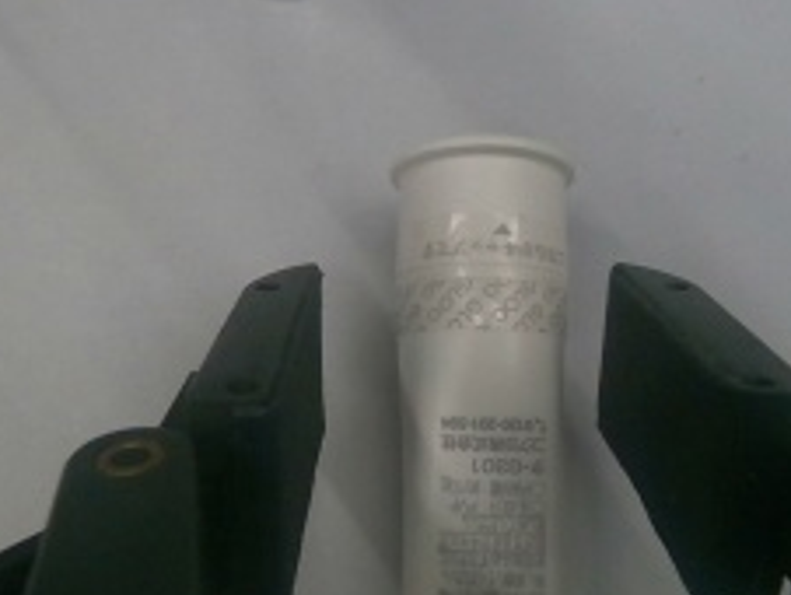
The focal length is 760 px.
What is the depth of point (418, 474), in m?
0.095
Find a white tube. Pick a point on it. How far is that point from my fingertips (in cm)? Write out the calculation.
Where the fingertips would meet: at (442, 320), depth ≈ 11.2 cm
White tube: at (481, 229), depth ≈ 9.9 cm
Ahead = object depth − fingertip depth = 9.9 − 11.2 = -1.3 cm
Right of the fingertips ≈ 0.4 cm
Down from the fingertips ≈ -1.3 cm
Total distance = √(ahead² + right² + down²) = √((-1.3)² + 0.4² + (-1.3)²) = 1.9 cm
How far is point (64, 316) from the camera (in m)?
0.118
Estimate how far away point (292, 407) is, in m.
0.075
